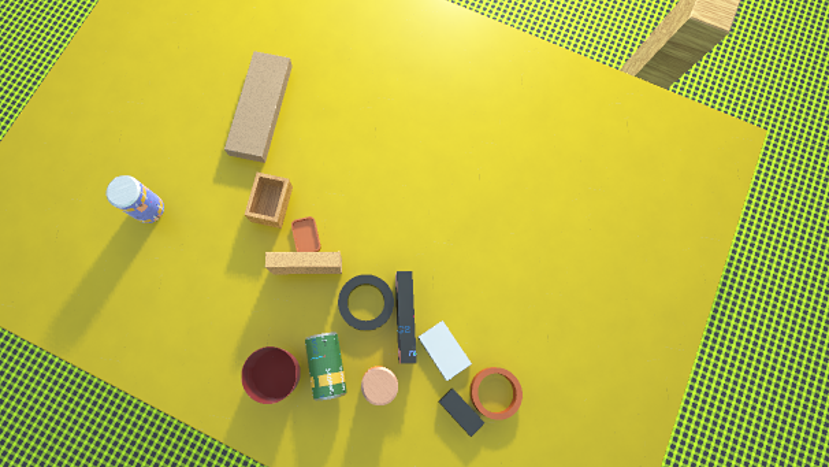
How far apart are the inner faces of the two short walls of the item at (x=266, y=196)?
approx. 8.0 cm

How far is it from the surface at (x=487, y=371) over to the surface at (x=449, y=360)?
approx. 7.7 cm

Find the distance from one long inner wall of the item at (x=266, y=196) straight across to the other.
approx. 5.4 cm

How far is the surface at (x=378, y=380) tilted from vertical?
approx. 90°

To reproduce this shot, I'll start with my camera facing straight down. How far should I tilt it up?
approx. 15°

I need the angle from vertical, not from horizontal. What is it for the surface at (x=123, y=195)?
approx. 89°

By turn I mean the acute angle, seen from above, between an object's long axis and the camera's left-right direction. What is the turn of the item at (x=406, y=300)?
approx. 87°

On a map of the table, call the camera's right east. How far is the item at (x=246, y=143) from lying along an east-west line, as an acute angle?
approx. 79°

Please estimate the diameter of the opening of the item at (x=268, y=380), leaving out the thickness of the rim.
approx. 10.2 cm

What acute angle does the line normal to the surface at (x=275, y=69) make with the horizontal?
approx. 90°

